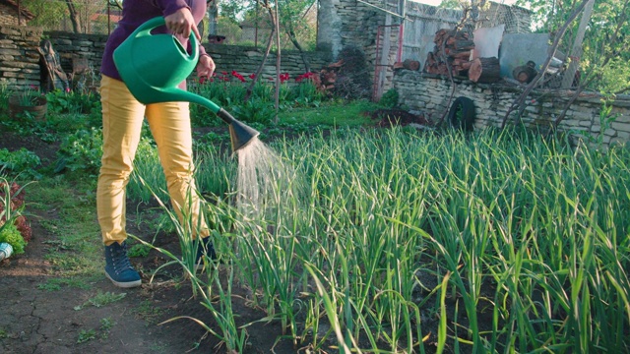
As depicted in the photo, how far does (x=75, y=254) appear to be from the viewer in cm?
248

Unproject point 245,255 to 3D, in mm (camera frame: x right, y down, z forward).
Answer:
(-231, 261, 1725)

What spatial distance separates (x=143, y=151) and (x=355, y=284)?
2.82 meters

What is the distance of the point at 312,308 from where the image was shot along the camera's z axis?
1.56 m

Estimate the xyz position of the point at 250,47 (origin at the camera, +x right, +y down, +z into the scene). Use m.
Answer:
(-1.32, -2.64, 10.55)

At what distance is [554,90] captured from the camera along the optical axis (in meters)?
5.43

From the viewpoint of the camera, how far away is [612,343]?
1.20 m

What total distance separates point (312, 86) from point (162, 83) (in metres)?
8.08

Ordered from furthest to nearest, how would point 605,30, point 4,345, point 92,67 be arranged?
point 92,67 → point 605,30 → point 4,345

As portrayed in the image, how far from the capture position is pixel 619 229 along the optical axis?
2.03m

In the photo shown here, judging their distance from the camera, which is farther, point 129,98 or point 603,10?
point 603,10

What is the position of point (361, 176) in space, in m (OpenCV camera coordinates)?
(0.21, 0.00, 2.33)

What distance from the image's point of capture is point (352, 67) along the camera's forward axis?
11.0 meters

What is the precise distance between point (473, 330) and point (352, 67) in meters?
10.3

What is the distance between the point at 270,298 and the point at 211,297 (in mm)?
283

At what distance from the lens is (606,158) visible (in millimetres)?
3027

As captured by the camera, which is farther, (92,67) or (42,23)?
(42,23)

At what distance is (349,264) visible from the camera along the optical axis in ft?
5.50

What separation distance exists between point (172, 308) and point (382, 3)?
9.82 metres

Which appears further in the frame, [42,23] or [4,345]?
[42,23]

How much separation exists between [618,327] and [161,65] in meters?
1.55

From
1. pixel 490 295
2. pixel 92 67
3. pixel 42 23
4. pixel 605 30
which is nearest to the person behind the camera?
pixel 490 295

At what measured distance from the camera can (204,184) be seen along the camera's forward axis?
3264mm
